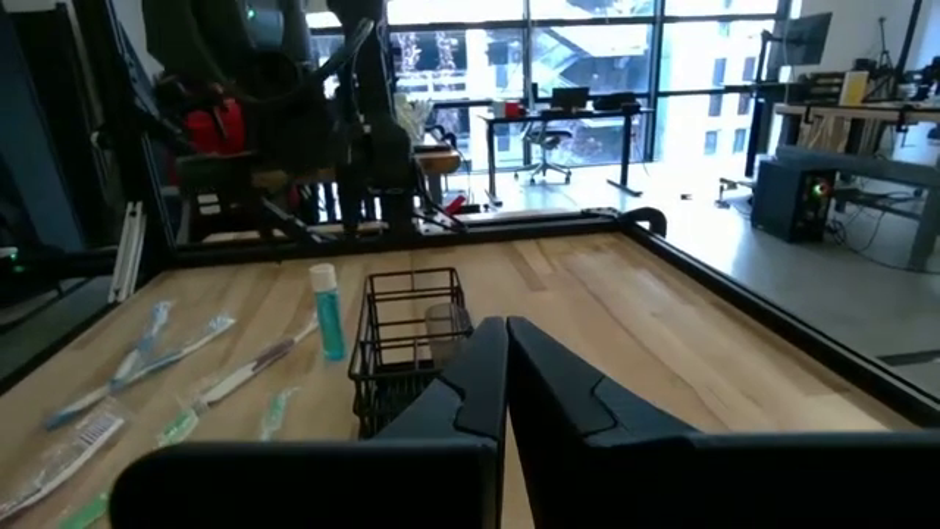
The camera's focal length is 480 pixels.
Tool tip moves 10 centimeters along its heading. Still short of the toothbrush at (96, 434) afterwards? Yes
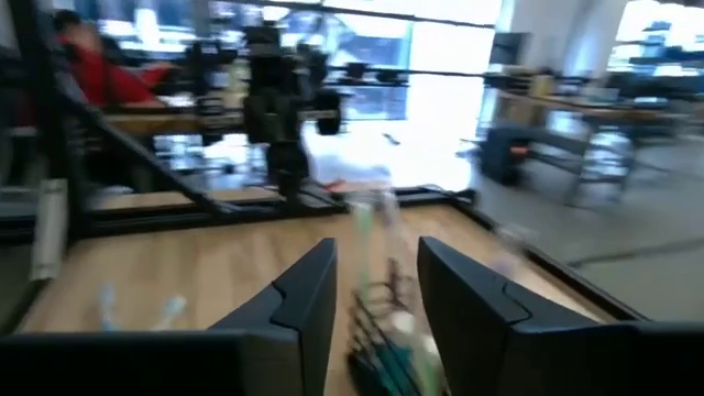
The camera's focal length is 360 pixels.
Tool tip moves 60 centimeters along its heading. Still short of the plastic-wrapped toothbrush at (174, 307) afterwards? No
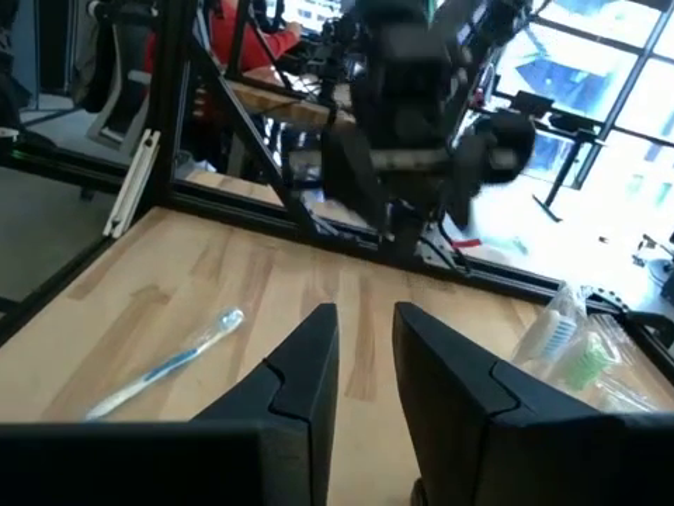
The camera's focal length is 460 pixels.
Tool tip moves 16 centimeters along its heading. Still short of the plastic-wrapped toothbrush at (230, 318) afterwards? Yes
